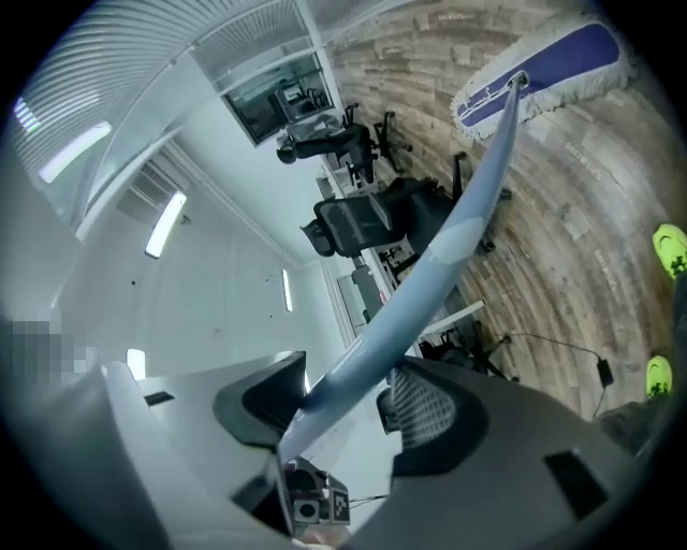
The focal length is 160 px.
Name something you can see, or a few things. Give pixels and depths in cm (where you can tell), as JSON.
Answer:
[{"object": "thin cable", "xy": [549, 339]}, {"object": "pale mop pole", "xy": [451, 242]}, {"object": "wooden floor", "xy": [569, 204]}, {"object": "white desk", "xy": [456, 317], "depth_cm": 128.2}]

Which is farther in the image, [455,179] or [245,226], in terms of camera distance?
[245,226]

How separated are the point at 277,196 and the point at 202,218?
1847 millimetres

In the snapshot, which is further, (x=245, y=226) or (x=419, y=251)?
(x=245, y=226)

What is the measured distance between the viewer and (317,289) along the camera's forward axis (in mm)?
6130

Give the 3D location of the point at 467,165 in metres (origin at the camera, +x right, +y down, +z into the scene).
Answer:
(0.829, -0.777, 0.833)

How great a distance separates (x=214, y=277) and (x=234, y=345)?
1.461 metres

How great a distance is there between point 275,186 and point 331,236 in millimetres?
3209

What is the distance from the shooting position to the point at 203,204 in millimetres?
2784

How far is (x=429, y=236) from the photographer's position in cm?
92.8

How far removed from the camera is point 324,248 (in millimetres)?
1360

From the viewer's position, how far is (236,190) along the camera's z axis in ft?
10.029

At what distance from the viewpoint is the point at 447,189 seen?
118.0cm

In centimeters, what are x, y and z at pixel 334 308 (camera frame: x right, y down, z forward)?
(-42.8, 100.6, 527.5)

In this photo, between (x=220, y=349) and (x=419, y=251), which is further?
(x=220, y=349)

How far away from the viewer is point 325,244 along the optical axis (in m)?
1.332

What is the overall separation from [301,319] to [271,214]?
10.975 feet

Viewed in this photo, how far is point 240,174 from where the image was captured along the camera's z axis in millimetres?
2816
